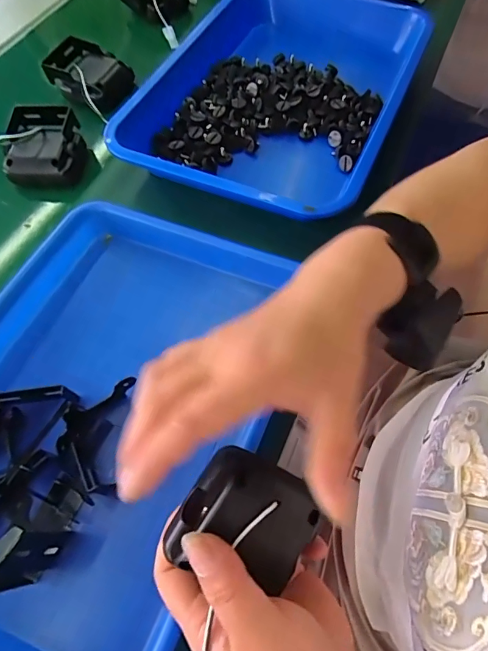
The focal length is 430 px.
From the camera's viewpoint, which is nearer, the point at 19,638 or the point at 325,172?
the point at 19,638

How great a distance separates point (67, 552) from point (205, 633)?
14.4 cm

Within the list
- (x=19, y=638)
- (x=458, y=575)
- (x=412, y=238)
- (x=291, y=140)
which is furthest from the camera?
(x=291, y=140)

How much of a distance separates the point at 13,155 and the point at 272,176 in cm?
27.0

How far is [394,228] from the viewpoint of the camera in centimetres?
25.3

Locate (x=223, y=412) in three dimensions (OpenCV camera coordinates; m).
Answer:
(-0.007, 0.038, 0.192)

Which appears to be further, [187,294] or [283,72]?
[283,72]

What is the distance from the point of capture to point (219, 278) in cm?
40.5

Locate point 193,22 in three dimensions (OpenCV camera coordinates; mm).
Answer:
(-70, -456, 642)

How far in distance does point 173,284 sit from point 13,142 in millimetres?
234

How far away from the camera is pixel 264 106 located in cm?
47.4

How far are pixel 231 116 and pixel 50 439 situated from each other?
0.363 metres

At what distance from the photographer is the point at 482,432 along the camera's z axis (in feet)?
0.762

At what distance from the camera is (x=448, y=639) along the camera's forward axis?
0.203 m

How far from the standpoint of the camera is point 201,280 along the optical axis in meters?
0.411

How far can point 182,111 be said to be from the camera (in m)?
0.499

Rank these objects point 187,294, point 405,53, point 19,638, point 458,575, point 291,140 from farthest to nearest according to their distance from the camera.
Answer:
point 405,53
point 291,140
point 187,294
point 19,638
point 458,575

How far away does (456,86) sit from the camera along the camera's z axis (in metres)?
0.854

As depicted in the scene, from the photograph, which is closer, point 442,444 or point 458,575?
point 458,575

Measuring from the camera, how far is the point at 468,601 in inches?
7.98

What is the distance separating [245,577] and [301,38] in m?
0.656

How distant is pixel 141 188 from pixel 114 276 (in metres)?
0.148

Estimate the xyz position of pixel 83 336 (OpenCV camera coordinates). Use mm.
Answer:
(-147, 9, 432)
